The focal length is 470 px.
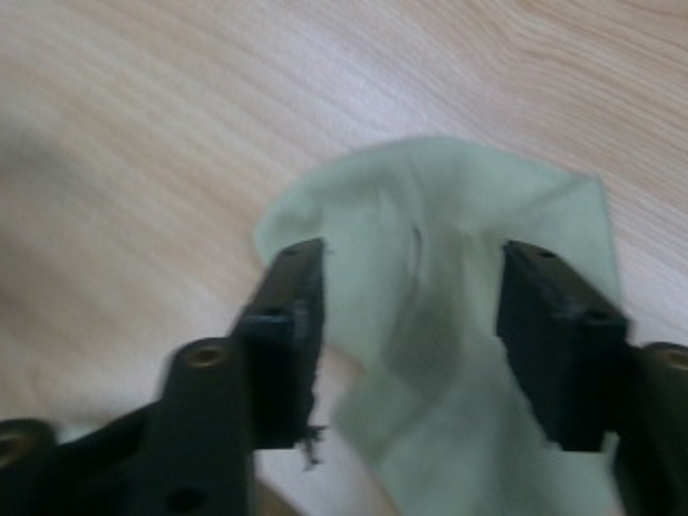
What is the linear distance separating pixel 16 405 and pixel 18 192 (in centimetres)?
7.2

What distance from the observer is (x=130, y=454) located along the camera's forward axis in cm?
6.4

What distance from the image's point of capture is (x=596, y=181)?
14.3cm

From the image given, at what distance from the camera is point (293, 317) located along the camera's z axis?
2.92 inches

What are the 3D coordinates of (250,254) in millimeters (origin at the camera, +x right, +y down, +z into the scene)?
(-30, -1, 152)

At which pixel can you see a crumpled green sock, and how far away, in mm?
(450,269), 135 mm

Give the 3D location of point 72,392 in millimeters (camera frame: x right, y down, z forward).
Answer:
(-85, 42, 151)

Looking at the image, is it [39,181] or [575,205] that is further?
[39,181]

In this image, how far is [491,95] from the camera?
0.503 feet

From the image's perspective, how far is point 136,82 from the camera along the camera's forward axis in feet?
0.558

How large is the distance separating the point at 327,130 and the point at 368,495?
114mm

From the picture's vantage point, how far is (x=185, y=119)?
0.541 ft

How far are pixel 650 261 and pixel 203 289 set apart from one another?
13.9 centimetres

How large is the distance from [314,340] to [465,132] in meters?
0.098

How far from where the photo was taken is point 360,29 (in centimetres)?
16.4

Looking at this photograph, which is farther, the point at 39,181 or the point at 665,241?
the point at 39,181

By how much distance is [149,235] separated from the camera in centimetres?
15.8
